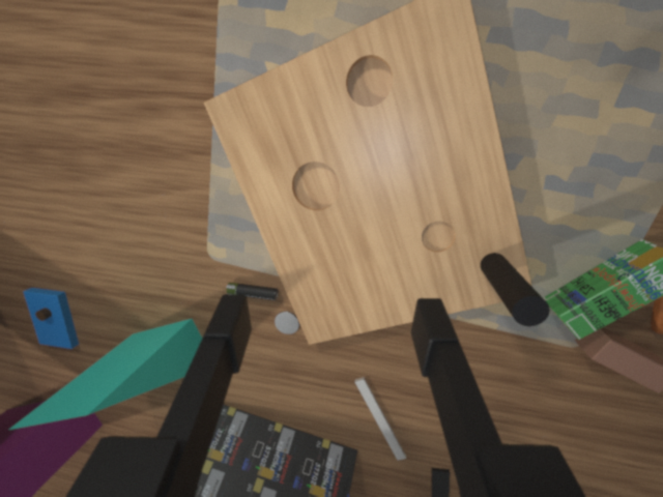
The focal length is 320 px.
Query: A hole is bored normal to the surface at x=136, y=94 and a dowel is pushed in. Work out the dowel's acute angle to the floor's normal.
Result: approximately 0°
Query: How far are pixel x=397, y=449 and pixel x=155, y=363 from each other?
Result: approximately 235 mm
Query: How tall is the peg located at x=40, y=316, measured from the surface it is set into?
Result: approximately 7 mm
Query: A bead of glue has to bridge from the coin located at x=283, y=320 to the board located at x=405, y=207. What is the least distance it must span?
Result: approximately 7 mm
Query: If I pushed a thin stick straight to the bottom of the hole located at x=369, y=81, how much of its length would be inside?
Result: approximately 8 mm
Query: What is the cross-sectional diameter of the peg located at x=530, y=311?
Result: approximately 18 mm
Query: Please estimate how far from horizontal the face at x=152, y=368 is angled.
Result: approximately 90°
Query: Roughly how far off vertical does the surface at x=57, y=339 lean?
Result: approximately 90°
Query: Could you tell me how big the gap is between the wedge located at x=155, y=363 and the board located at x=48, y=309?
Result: approximately 68 mm
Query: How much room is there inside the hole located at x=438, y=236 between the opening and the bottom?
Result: approximately 3 mm
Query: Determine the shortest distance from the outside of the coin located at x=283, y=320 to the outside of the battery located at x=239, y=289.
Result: approximately 15 mm
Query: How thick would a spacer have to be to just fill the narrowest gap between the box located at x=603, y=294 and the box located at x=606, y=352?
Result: approximately 14 mm
